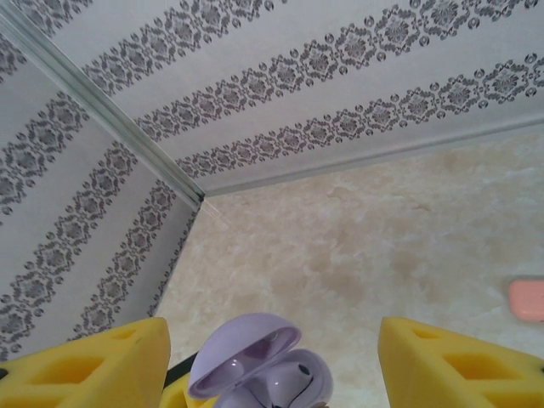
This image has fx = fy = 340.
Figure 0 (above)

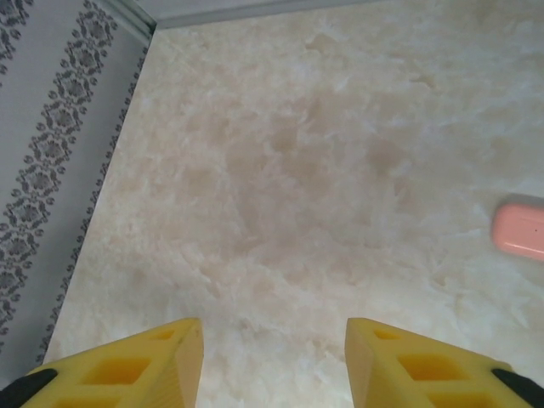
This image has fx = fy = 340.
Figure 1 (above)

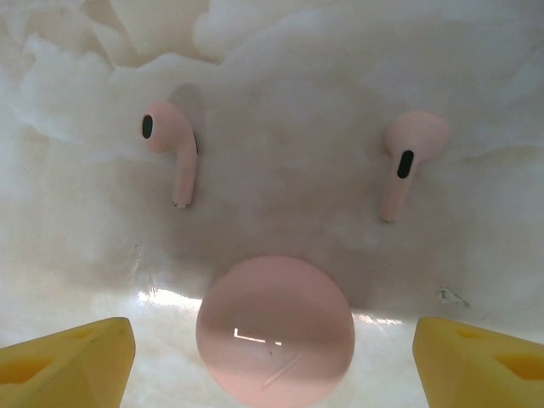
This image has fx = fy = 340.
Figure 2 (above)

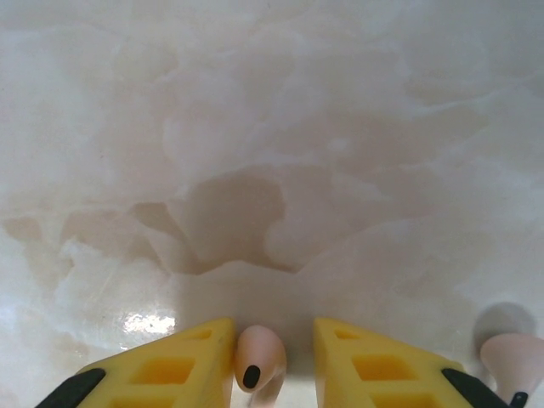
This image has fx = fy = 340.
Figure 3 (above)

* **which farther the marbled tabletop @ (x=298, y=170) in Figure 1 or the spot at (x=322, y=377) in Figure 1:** the marbled tabletop @ (x=298, y=170) in Figure 1
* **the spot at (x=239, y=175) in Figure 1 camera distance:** 46.7 cm
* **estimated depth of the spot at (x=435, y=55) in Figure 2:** 9.6 cm
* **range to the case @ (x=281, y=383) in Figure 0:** 11.6 cm
